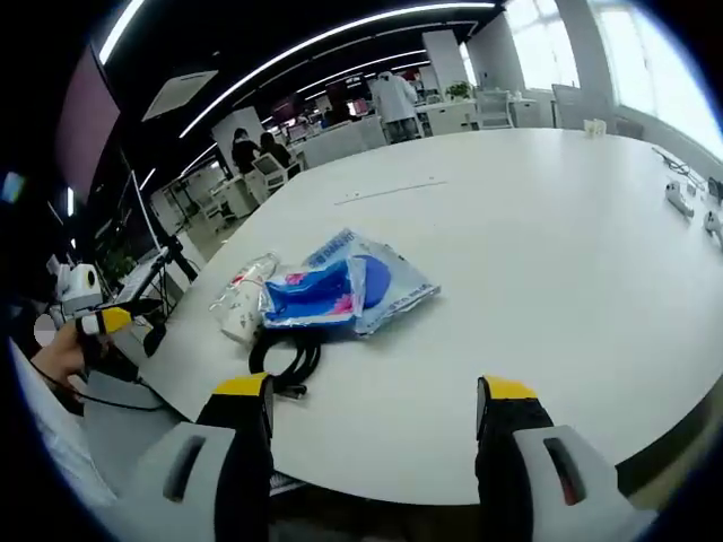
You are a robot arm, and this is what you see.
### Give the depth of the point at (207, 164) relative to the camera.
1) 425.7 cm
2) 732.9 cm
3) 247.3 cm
1

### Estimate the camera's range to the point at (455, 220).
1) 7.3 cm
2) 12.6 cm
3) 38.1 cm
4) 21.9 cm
3

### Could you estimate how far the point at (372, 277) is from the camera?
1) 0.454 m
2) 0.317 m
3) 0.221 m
2

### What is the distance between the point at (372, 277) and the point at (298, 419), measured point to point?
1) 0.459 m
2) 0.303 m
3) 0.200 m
3

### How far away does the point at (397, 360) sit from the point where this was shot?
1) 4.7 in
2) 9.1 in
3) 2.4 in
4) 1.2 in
2

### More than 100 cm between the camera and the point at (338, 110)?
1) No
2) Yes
2

